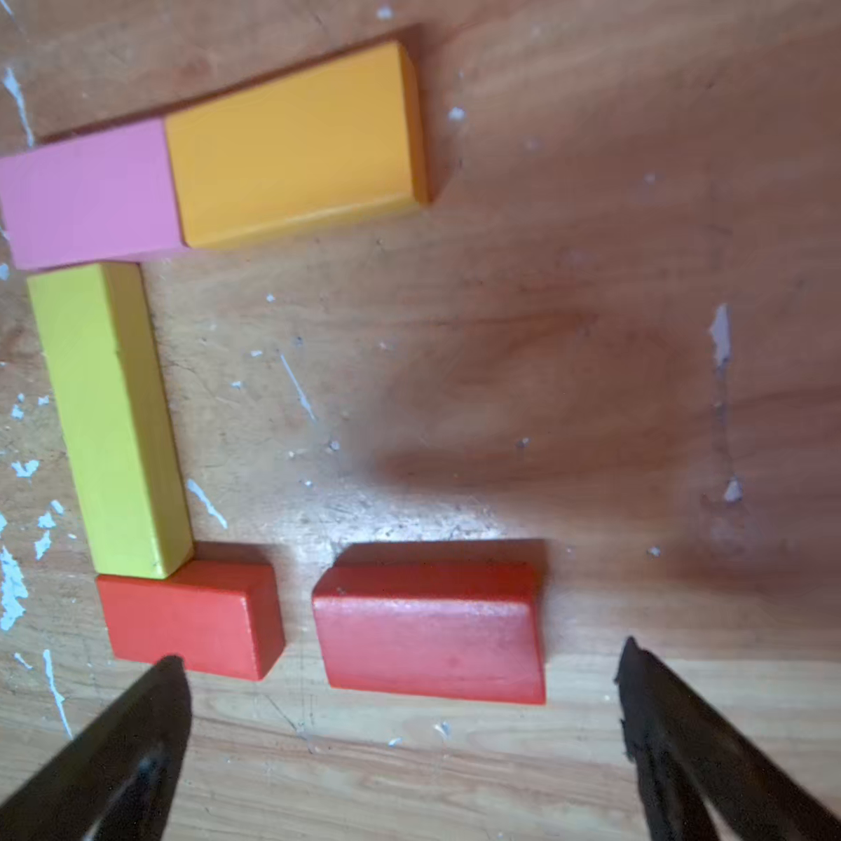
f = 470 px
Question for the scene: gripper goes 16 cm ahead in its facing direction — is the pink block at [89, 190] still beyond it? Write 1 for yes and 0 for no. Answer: 0
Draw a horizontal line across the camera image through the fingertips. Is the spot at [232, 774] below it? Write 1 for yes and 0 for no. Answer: 1
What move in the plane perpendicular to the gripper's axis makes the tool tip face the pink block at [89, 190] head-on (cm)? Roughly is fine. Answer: left: 9, then up: 8
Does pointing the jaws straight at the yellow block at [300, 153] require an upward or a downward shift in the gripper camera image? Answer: up
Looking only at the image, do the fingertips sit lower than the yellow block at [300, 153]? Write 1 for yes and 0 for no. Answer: 1
